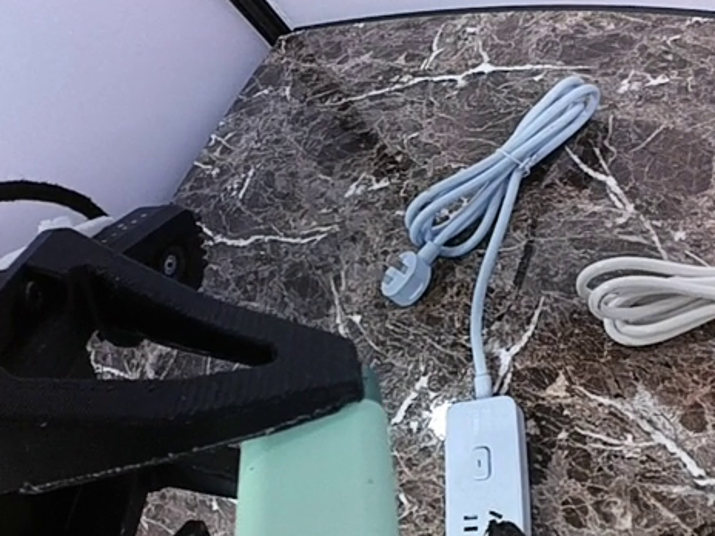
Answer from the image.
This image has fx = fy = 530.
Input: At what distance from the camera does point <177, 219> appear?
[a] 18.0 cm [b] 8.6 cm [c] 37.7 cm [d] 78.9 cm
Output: [a] 18.0 cm
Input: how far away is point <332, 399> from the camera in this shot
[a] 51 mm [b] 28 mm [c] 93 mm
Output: [c] 93 mm
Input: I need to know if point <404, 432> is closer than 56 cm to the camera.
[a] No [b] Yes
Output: [b] Yes
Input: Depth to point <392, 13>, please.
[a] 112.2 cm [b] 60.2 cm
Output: [b] 60.2 cm
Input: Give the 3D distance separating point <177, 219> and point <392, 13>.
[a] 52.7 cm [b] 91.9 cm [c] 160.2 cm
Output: [a] 52.7 cm
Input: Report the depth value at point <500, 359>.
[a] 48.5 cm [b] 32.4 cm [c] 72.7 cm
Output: [b] 32.4 cm
